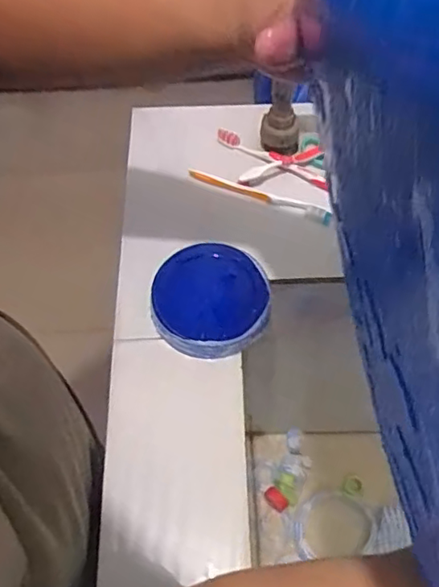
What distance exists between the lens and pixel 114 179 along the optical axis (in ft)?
5.753

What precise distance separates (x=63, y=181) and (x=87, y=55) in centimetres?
144.2

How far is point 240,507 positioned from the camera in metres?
0.515

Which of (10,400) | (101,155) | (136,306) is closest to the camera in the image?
(10,400)

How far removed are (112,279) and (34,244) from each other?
26.7cm

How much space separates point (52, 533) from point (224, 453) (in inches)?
7.49

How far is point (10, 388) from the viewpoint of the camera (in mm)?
389

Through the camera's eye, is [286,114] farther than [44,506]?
Yes

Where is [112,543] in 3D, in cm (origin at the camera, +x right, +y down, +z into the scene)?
(-9.1, 21.2, 48.4)

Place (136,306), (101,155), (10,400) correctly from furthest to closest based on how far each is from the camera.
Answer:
(101,155) > (136,306) > (10,400)

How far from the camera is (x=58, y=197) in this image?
1.761 meters

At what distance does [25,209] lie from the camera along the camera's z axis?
175.3 cm

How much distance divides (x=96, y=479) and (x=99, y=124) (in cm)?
152.1

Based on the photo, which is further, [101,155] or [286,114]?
[101,155]

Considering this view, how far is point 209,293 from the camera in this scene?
57.7cm

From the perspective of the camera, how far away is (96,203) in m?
1.731

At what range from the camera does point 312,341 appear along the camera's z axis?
28.00 inches

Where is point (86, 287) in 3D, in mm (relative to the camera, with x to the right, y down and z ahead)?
(-382, -18, 1642)

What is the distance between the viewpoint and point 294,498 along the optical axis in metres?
0.880

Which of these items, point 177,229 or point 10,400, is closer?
point 10,400

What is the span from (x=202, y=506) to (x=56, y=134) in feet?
5.249

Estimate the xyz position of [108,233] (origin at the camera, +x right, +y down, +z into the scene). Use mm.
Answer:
(-326, -175, 1693)

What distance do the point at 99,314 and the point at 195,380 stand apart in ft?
3.575
